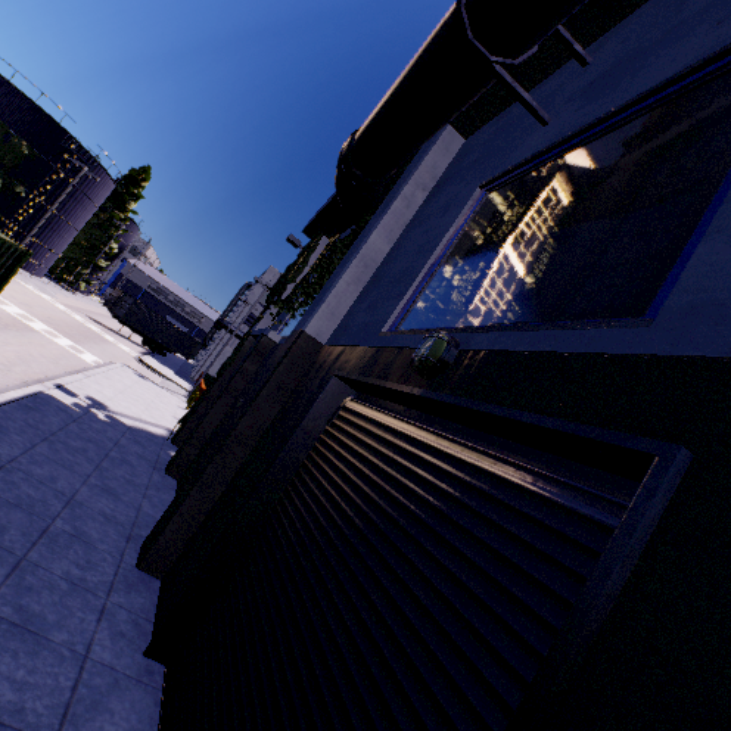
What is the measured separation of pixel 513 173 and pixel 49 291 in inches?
1792

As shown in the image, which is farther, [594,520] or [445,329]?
[445,329]

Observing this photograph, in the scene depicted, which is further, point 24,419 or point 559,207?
point 24,419

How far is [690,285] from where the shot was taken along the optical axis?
100 inches

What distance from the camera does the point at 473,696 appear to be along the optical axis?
95.3 inches

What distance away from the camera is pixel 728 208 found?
104 inches

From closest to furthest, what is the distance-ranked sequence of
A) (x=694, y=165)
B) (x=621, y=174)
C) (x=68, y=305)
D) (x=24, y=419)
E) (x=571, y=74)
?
(x=694, y=165) < (x=621, y=174) < (x=571, y=74) < (x=24, y=419) < (x=68, y=305)

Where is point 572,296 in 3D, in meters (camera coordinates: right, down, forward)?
(1.51, -0.51, 3.55)

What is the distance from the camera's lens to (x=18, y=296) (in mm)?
27222

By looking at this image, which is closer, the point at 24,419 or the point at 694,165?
the point at 694,165

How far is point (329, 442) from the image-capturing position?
6.17m

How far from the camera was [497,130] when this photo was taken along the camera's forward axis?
780 centimetres

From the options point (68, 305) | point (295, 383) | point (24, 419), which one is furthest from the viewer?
point (68, 305)

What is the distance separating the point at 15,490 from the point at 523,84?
10561 mm

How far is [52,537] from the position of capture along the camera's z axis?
699 centimetres

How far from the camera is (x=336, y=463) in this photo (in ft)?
18.3

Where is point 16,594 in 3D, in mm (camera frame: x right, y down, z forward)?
(-4200, 2755, 5477)

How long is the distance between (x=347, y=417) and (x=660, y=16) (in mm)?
5584

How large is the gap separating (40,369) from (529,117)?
56.0 ft

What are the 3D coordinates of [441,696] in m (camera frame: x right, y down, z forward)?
(0.39, 1.75, 2.56)

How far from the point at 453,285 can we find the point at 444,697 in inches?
162

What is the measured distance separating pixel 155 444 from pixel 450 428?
14.0 meters

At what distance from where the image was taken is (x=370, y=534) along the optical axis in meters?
4.06
